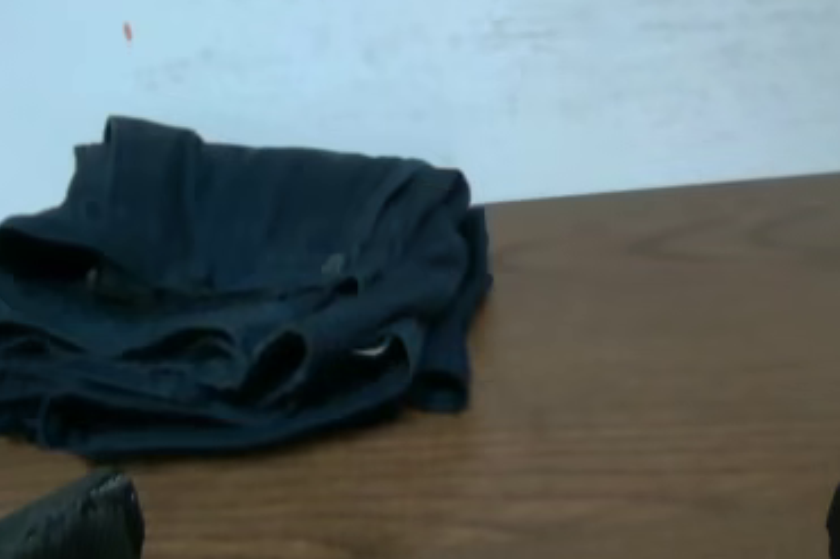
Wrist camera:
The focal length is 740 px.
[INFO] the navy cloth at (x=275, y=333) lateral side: Left
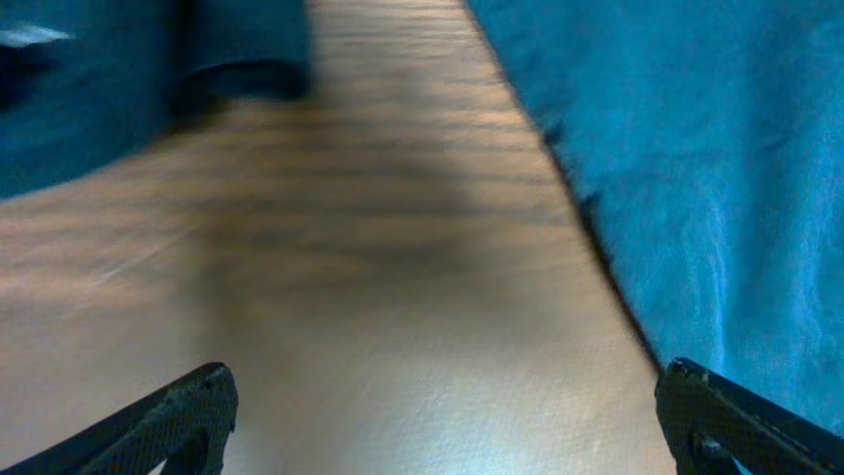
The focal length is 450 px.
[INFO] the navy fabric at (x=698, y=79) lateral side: Right
